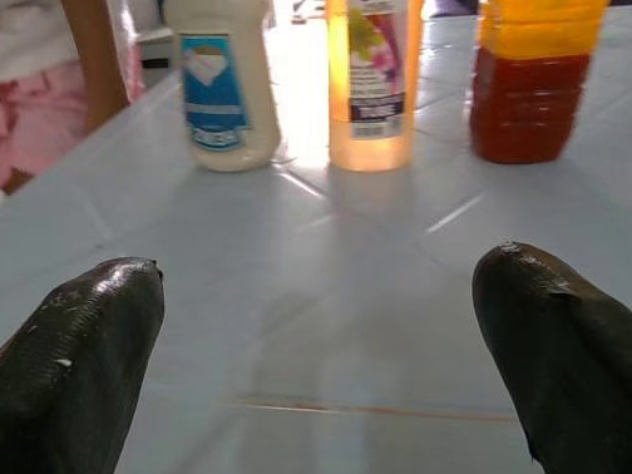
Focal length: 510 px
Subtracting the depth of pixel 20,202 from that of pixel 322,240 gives -5.4 cm.
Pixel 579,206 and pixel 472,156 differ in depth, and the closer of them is pixel 579,206.
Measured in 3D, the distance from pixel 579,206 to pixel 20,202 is 32.9 cm.
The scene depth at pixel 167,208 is 30.0 cm.
